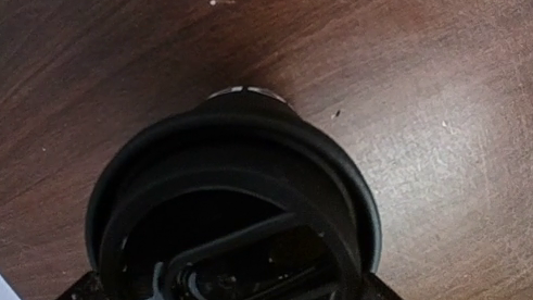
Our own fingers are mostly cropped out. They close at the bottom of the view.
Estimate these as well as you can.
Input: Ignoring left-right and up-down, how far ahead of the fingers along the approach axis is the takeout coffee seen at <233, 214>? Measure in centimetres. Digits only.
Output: 0.6
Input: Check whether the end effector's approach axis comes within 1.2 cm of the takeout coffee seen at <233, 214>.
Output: No
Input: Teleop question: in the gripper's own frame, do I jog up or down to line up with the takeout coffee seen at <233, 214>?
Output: up
